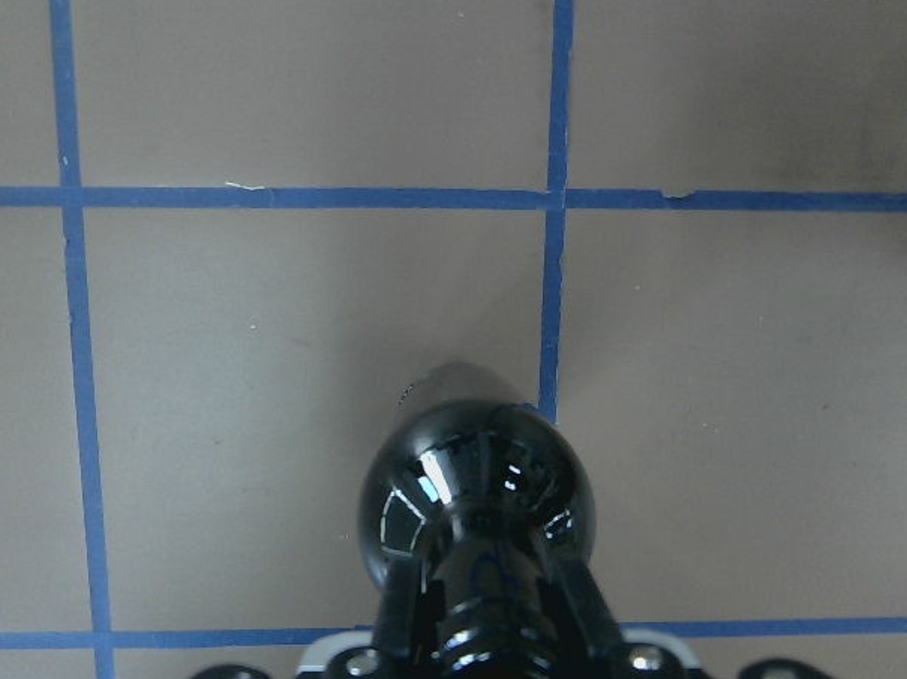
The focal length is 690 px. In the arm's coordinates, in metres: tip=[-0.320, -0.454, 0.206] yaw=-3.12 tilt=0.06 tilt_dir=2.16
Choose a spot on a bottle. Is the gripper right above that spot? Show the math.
Bottle: at (477, 477)
Where the gripper would land: (442, 400)
Gap right in the picture ≈ 0.002 m
Gap up in the picture ≈ 0.017 m (measured in the arm's xy plane; from this camera angle, the point appears below the landing spot)
Picture right, in the arm's axes = (cos(yaw), sin(yaw)) = (cos(-3.12), sin(-3.12)) = (-1.000, -0.022)
Picture up, in the arm's axes = (-sin(yaw), cos(yaw)) = (0.022, -1.000)
Move = gap right × picture right + gap up × picture up = 0.002 × (-1.000, -0.022) + 0.017 × (0.022, -1.000) = (-0.002, -0.017) m
Target = tip + move = (-0.320, -0.454) + (-0.002, -0.017) = (-0.322, -0.471) m
Length of the move = √((-0.002)² + (-0.017)²) = 0.017 m
Lined up (within 0.02 m)? 0.017 < 0.02, so yes
